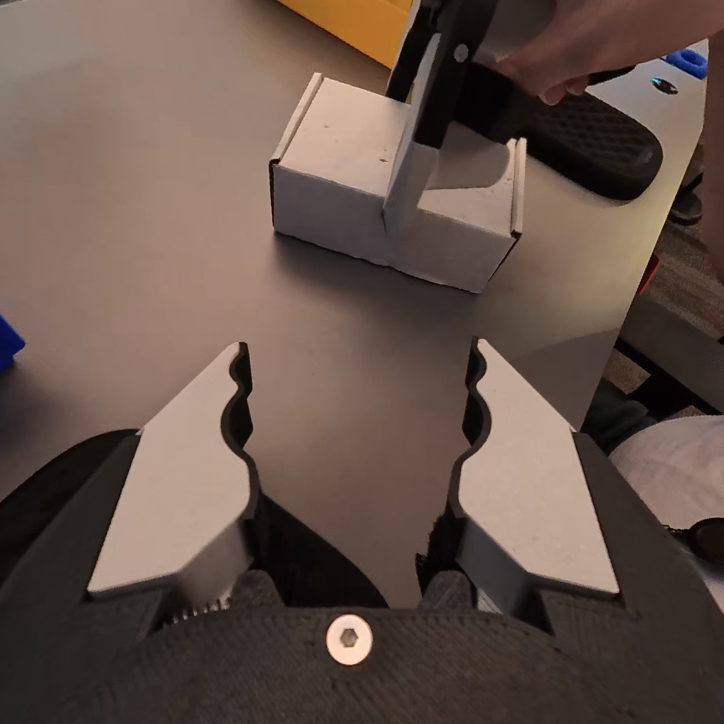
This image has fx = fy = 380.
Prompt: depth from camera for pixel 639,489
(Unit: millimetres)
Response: Approximately 277mm.

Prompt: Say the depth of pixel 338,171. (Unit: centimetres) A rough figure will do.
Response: Depth: 23cm.

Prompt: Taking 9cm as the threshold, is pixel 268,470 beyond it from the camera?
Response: Yes.

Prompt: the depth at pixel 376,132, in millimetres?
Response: I'd say 252mm.

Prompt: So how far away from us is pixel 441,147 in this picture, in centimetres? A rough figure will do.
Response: 20cm from the camera.

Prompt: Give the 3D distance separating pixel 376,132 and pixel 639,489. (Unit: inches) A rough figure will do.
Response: About 12in.

